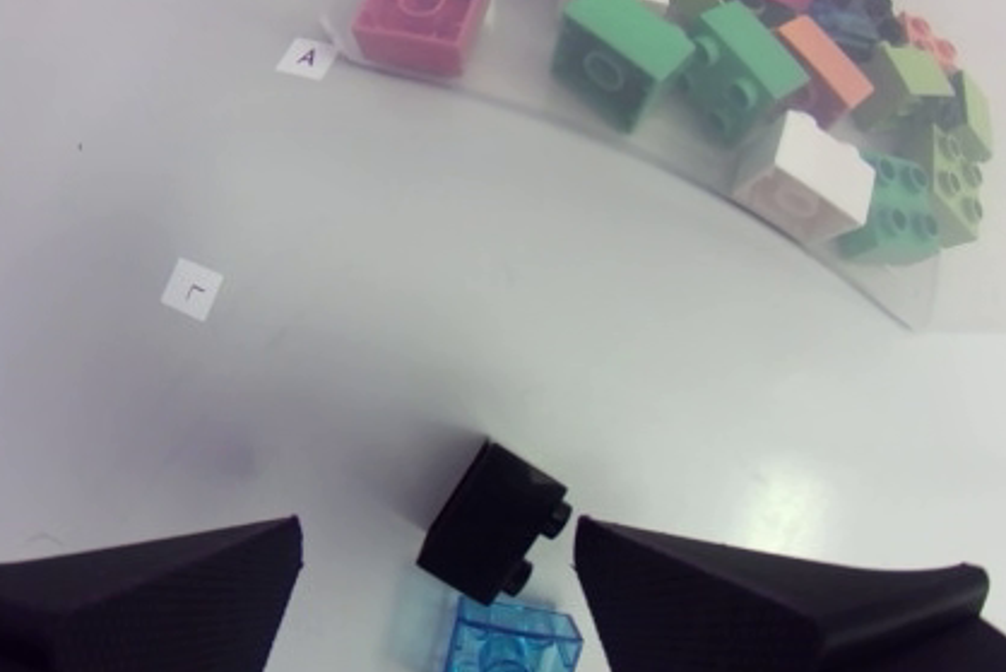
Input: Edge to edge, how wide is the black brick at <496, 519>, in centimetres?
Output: 2.0
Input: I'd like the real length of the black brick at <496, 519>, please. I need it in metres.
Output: 0.031
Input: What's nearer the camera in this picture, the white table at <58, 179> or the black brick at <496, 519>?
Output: black brick
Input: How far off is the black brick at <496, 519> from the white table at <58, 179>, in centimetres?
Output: 19.3
